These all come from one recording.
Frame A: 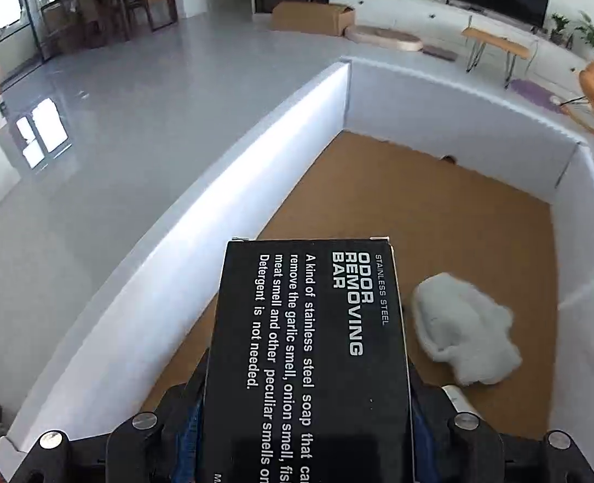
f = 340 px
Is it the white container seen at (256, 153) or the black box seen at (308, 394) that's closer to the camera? black box
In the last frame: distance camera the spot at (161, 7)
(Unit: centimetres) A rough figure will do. 313
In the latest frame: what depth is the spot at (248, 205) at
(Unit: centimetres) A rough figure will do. 26
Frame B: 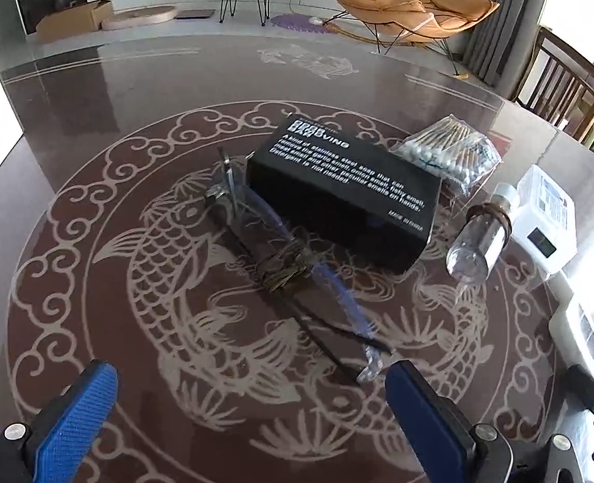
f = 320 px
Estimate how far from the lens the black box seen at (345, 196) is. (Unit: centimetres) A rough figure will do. 15
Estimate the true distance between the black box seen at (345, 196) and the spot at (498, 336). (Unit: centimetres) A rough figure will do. 13
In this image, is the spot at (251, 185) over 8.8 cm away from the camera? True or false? True.
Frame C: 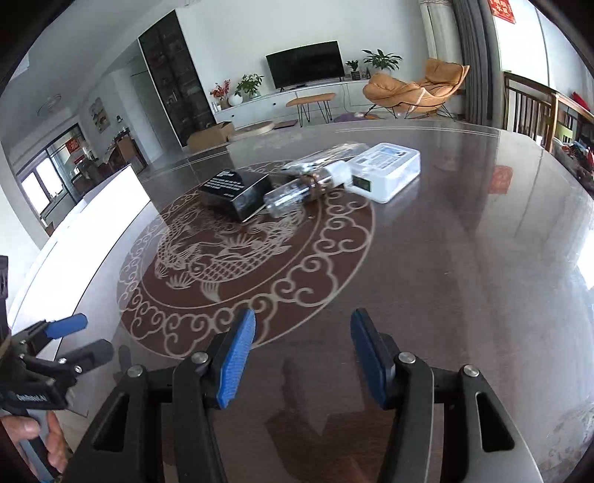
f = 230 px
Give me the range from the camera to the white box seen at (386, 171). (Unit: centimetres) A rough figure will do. 22
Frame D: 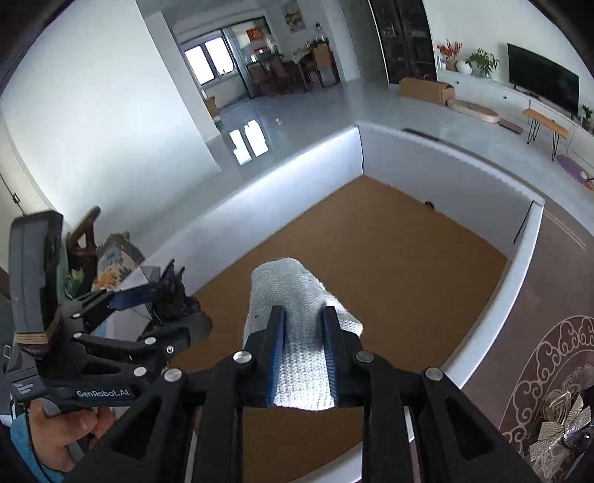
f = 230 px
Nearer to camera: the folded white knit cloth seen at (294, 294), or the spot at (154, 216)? folded white knit cloth seen at (294, 294)
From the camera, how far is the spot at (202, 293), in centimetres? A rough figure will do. 29
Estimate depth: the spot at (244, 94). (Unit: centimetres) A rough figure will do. 419
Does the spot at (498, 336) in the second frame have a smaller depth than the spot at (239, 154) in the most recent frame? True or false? True.
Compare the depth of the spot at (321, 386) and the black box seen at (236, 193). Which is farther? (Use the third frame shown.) black box seen at (236, 193)
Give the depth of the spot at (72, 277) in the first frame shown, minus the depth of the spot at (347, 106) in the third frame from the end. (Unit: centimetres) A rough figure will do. 71
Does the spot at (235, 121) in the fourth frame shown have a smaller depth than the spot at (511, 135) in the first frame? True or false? False.
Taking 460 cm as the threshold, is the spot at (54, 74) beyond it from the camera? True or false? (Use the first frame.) False.
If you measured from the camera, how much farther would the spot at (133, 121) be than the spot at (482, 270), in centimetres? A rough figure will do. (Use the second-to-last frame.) 281
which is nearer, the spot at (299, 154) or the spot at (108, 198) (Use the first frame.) spot at (299, 154)
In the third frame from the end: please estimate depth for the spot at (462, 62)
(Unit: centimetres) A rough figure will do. 211
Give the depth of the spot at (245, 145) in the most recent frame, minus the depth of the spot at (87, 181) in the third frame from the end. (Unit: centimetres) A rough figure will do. 202
